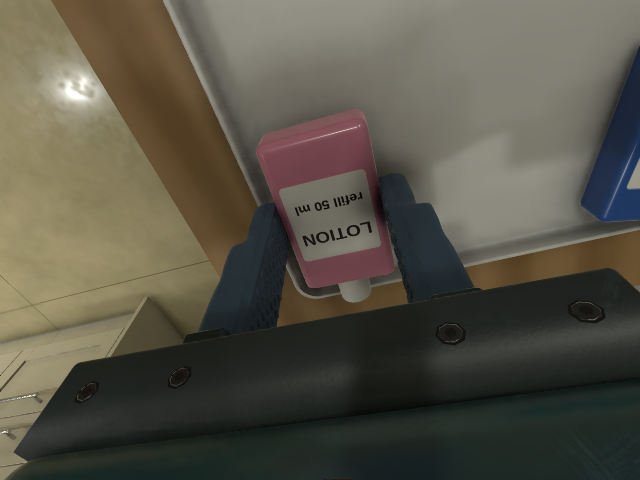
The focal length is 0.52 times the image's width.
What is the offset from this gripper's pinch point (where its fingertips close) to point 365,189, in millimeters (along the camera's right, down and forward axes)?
(13, -6, -15)

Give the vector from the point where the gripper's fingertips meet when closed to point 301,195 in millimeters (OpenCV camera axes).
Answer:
(-13, -4, -13)

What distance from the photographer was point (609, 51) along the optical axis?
14.0 centimetres

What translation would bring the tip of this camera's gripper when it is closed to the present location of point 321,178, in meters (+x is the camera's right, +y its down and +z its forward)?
(-0.005, -0.010, -0.017)

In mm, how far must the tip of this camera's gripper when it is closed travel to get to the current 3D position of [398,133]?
48

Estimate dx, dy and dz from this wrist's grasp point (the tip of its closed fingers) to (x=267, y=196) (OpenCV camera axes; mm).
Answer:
(-32, -9, 25)

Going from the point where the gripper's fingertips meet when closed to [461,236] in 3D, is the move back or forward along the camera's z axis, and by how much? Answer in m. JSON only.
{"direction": "forward", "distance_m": 0.039}

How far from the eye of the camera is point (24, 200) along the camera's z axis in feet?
3.608

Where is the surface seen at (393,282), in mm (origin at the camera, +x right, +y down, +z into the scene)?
(42, 24, 196)

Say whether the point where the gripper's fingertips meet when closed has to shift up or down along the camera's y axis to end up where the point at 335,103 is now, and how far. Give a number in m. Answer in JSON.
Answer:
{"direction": "up", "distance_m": 0.047}

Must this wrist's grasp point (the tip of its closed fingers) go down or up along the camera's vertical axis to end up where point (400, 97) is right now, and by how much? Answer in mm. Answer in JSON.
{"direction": "up", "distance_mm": 49}

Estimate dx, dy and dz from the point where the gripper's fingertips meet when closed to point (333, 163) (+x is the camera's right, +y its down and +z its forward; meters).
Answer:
(0.000, -0.015, -0.021)

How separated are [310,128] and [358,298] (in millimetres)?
87

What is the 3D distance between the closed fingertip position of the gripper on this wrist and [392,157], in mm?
42

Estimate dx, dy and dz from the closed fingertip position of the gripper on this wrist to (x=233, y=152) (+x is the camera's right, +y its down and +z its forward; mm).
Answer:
(-45, -26, 4)

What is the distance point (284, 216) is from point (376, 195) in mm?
39

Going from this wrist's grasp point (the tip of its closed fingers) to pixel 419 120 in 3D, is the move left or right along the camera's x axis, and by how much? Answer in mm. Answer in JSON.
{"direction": "right", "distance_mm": 40}

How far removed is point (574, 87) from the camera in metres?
0.148

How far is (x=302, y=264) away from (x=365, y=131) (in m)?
0.066

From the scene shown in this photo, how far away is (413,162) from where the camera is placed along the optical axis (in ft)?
0.550
